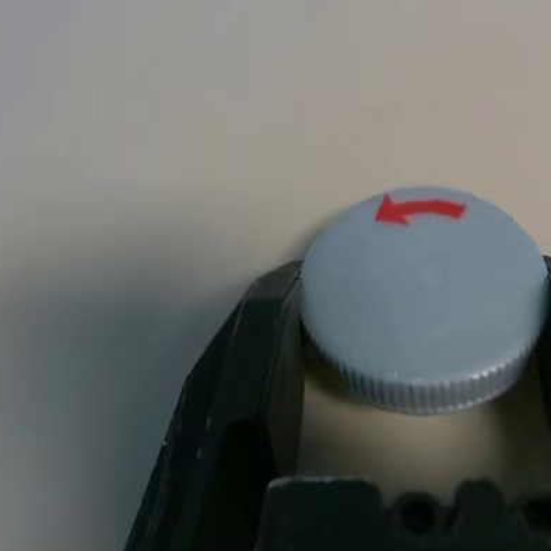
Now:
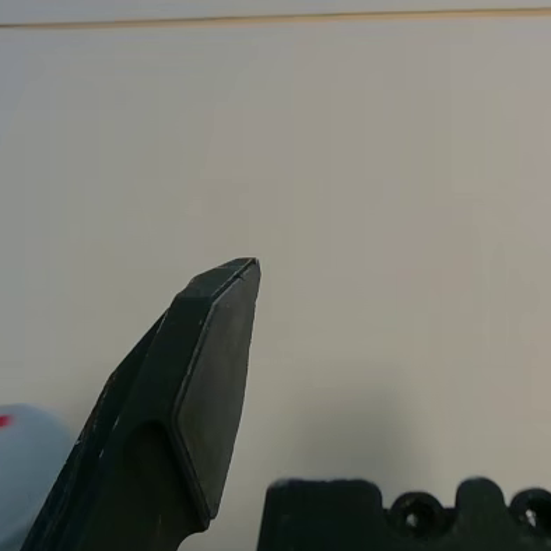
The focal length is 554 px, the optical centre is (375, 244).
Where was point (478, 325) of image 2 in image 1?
out of view
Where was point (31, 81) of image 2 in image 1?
out of view
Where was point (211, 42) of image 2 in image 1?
out of view
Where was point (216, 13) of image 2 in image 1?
out of view
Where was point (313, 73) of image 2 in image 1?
out of view
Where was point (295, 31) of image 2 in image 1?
out of view
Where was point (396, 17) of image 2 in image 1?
out of view
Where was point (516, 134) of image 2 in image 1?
out of view
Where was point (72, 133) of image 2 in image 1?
out of view
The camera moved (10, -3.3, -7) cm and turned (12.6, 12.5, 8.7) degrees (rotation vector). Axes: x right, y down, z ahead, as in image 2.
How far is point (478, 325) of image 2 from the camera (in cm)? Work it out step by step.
Match in image 1: out of view, so can't triangulate
Estimated depth ~ 21.8 cm
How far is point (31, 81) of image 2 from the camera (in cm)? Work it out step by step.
Match in image 1: out of view, so can't triangulate
Estimated depth ~ 34.5 cm
